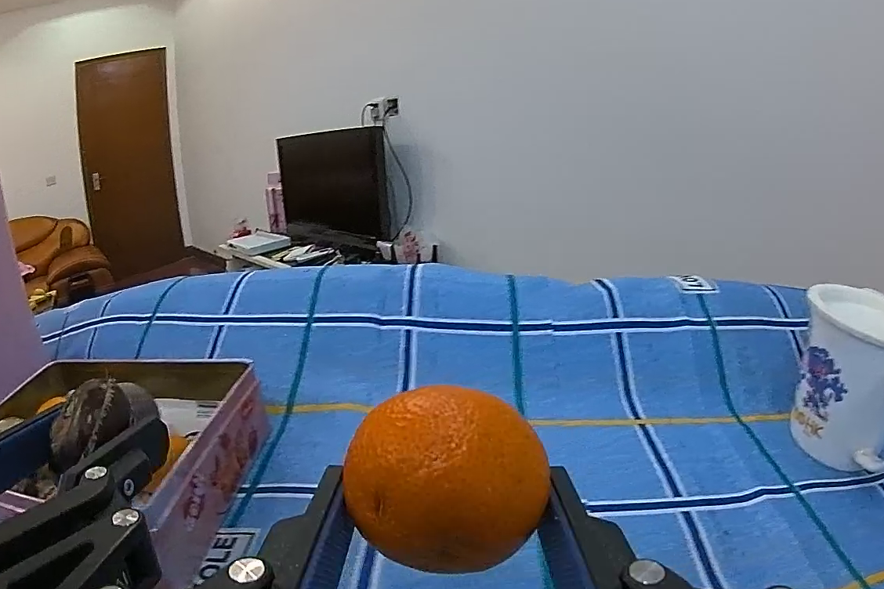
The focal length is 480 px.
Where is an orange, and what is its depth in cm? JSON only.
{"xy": [447, 473], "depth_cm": 9.4}
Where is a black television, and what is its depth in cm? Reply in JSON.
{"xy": [334, 180], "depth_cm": 186.4}
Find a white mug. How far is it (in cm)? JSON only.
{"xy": [830, 428], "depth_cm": 22.6}
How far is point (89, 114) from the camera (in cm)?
291.0
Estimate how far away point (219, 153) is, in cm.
297.0
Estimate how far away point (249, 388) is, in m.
0.275
